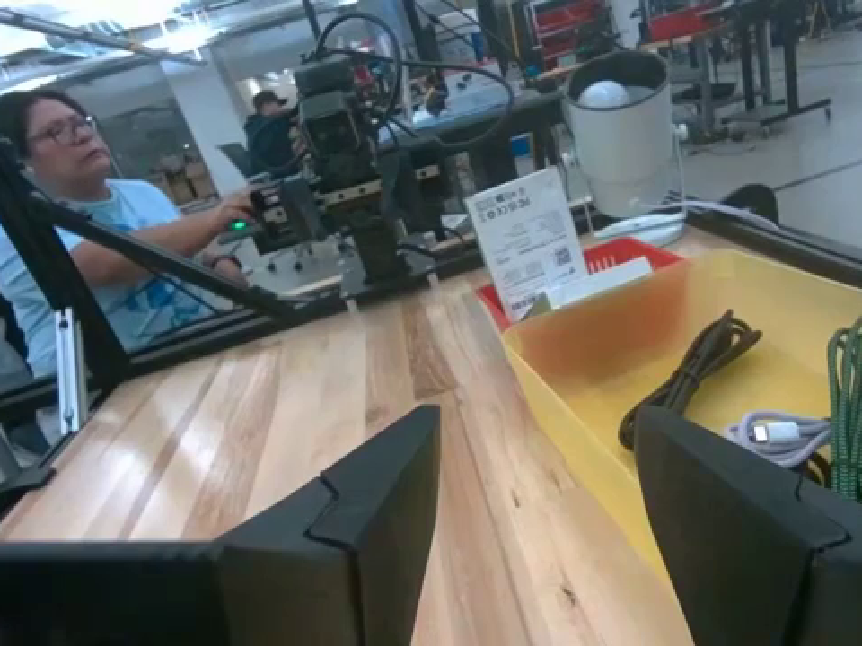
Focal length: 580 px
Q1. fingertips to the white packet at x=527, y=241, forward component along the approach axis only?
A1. 39.9 cm

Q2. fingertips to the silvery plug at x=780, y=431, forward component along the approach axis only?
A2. 15.4 cm

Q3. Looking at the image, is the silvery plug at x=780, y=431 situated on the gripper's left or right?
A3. right

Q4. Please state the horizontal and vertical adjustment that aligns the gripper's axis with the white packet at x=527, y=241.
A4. 2.4 cm to the right, 5.2 cm down

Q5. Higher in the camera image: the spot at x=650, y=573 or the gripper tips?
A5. the gripper tips

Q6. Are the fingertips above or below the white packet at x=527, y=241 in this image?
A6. below

